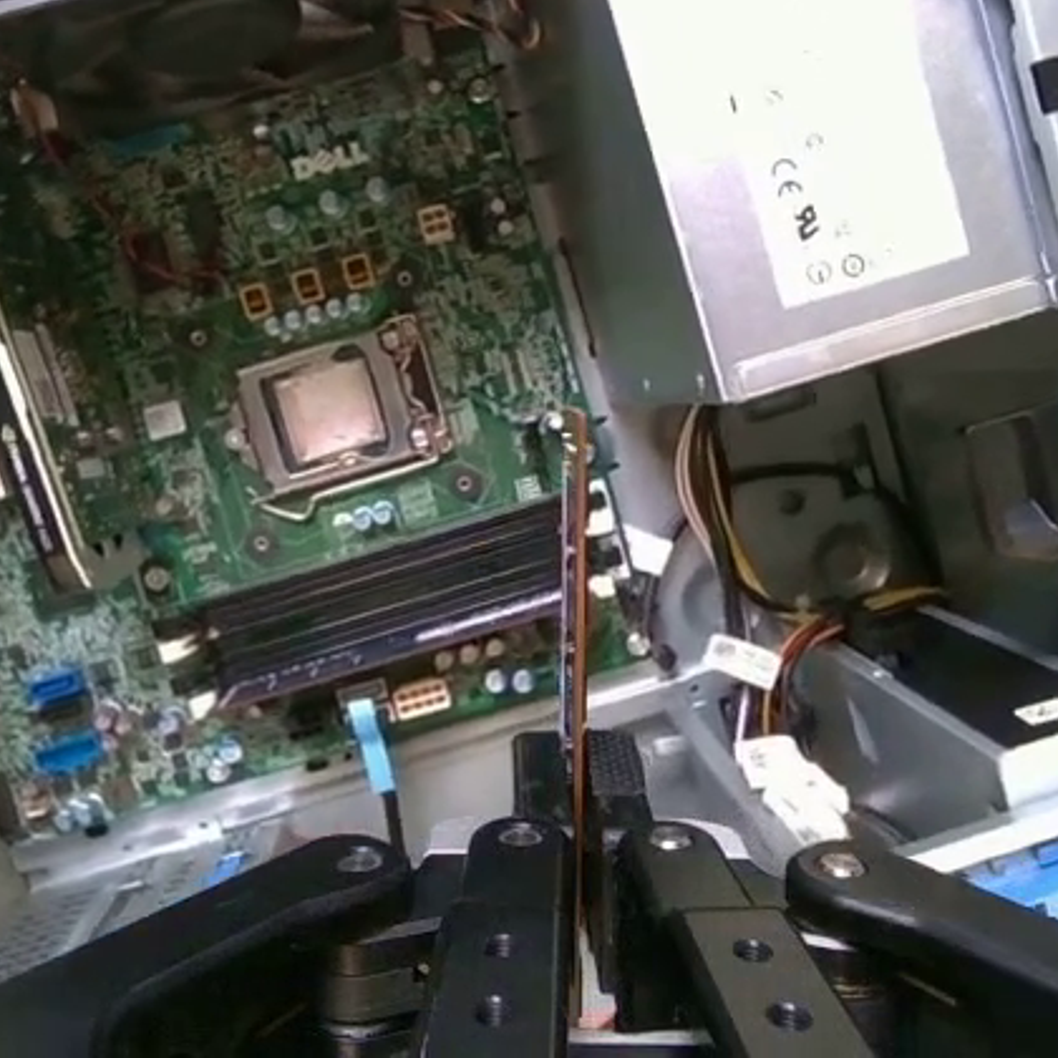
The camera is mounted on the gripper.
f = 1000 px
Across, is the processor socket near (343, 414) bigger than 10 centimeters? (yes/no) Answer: no
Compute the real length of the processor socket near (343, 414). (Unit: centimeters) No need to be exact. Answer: Around 7 centimeters long.
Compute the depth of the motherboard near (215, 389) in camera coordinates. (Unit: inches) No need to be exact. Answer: I'd say 14 inches.
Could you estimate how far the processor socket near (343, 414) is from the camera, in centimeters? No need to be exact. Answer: Depth: 35 centimeters.
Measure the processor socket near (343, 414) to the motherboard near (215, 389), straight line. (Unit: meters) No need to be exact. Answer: I get 0.05 meters.
